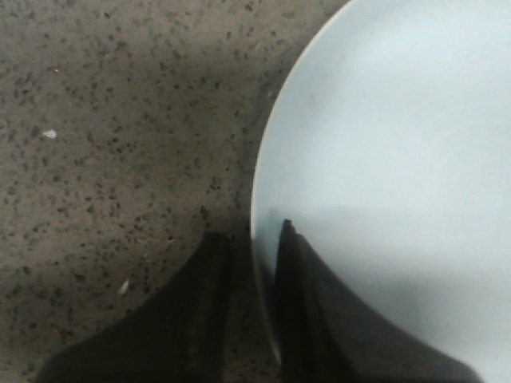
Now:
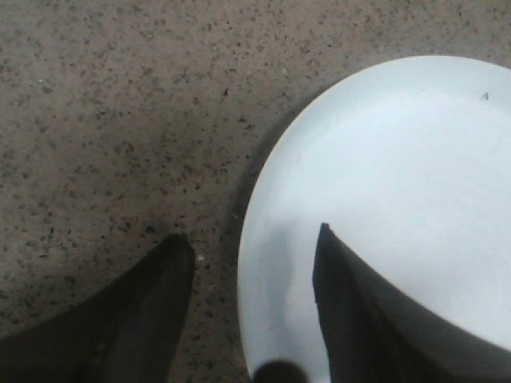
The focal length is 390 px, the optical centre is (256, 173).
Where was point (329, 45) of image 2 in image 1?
out of view
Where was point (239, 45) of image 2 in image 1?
out of view
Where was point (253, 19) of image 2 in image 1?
out of view
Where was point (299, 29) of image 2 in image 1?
out of view
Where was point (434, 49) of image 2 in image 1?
out of view
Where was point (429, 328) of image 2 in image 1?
on the gripper
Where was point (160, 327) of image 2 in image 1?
on the gripper
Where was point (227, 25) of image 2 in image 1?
out of view
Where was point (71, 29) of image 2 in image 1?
out of view
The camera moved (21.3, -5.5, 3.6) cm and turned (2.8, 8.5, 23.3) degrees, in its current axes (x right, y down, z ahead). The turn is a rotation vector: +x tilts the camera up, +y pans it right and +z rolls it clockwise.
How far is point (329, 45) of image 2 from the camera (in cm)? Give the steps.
Same point in image 1: out of view, so can't triangulate
Depth ~ 18.3 cm
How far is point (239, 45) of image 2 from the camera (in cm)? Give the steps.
Same point in image 1: out of view, so can't triangulate
Depth ~ 17.4 cm
